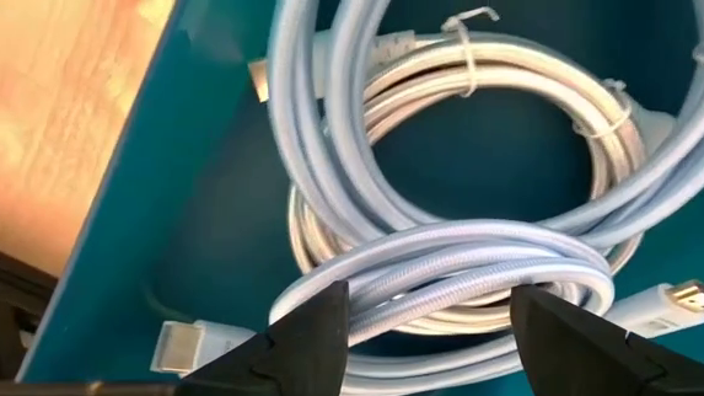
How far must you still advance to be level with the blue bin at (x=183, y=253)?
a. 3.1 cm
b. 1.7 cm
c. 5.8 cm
c
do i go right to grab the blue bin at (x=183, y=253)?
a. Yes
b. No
b
